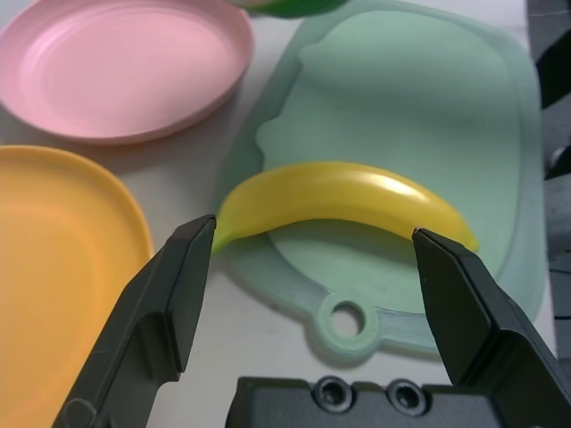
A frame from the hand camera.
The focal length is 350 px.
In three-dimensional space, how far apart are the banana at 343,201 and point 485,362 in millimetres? 136 millimeters
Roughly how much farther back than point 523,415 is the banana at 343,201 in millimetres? 138 millimeters
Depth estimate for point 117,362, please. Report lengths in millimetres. 69 millimeters
